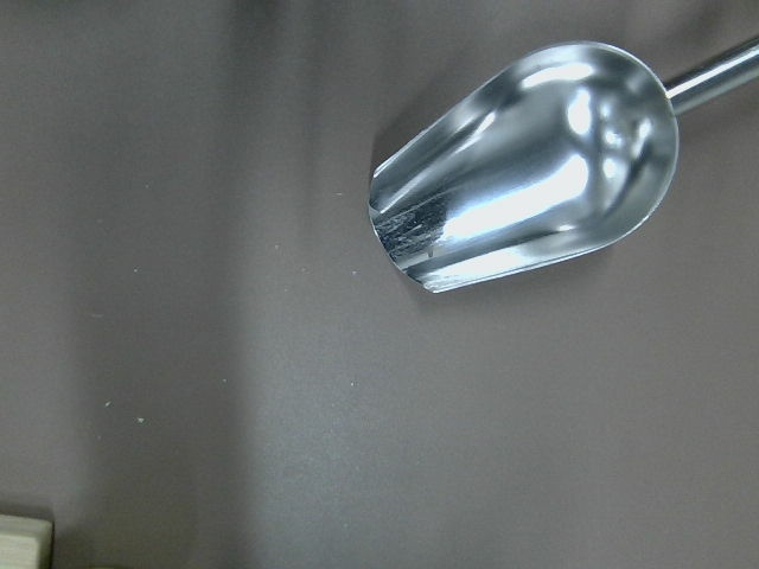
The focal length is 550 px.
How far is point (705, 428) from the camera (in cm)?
33.0
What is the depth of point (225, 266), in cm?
29.4
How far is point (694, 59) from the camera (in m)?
0.29
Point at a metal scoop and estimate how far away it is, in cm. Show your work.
Pixel: (528, 166)
Endpoints: (540, 49), (600, 248)
Size in the image = sqrt((600 - 540)^2 + (248 - 49)^2) = 208 px
Real size ≈ 10.0 cm
Depth = focal length * real size / size in the image = 550 * 10.0 / 208 = 26.4 cm
